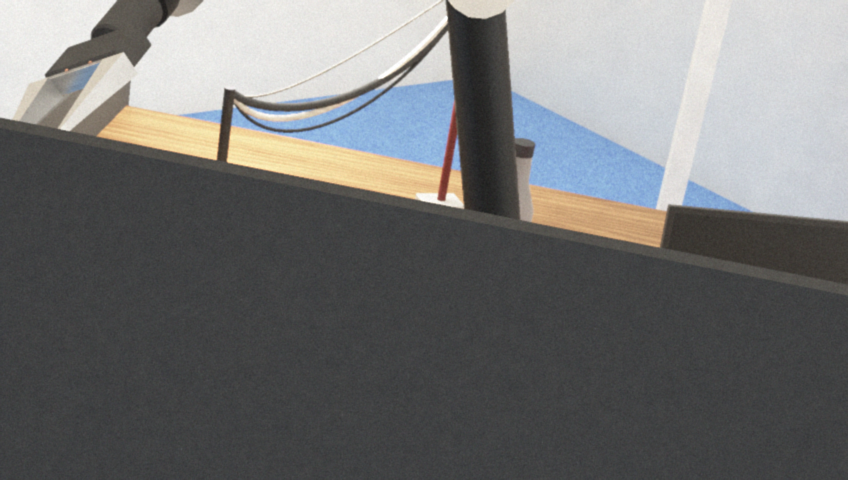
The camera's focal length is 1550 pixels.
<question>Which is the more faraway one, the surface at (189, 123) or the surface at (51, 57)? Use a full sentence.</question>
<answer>Between the surface at (189, 123) and the surface at (51, 57), the more distant from the lens is the surface at (51, 57).</answer>
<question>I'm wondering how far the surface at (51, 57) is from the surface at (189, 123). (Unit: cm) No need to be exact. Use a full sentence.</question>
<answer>The distance of the surface at (189, 123) from the surface at (51, 57) is about 159 centimeters.</answer>
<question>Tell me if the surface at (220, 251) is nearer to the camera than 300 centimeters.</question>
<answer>Yes.</answer>
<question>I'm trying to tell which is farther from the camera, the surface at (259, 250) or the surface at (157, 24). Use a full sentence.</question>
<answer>Checking the surface at (259, 250) against the surface at (157, 24), the farther from the camera turns out to be the surface at (157, 24).</answer>
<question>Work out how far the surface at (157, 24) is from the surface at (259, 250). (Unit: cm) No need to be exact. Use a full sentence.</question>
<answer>The straight-line distance between the surface at (157, 24) and the surface at (259, 250) is 64 centimeters.</answer>
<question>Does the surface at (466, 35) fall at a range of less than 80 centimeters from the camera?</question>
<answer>No.</answer>
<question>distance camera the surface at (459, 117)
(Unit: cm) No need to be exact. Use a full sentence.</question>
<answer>The range from the camera to the surface at (459, 117) is 162 centimeters.</answer>
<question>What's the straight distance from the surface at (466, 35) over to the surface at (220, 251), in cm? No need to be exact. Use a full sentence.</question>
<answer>The direct distance between the surface at (466, 35) and the surface at (220, 251) works out to 49 centimeters.</answer>
